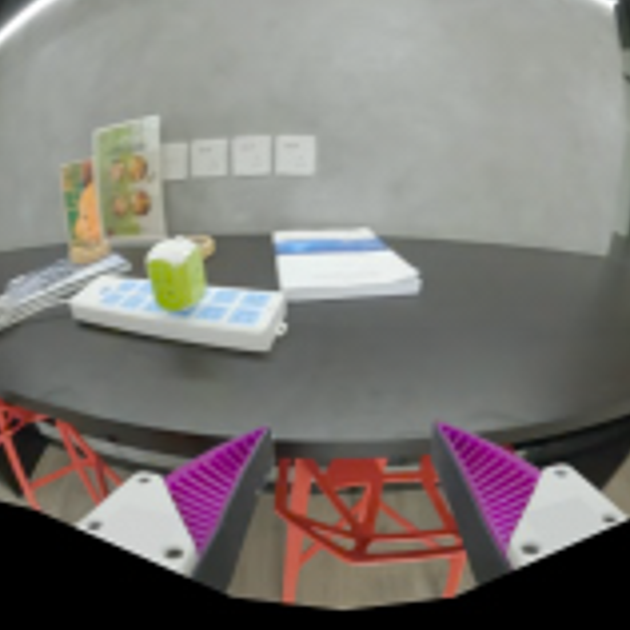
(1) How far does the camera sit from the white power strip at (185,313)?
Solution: About 40.7 cm from the camera.
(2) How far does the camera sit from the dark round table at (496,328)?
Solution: About 43.1 cm from the camera.
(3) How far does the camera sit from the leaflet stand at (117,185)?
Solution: About 71.0 cm from the camera.
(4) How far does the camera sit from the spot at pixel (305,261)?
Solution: About 59.6 cm from the camera.
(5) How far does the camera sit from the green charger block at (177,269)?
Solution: About 35.6 cm from the camera.
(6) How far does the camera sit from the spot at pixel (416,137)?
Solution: About 69.4 cm from the camera.
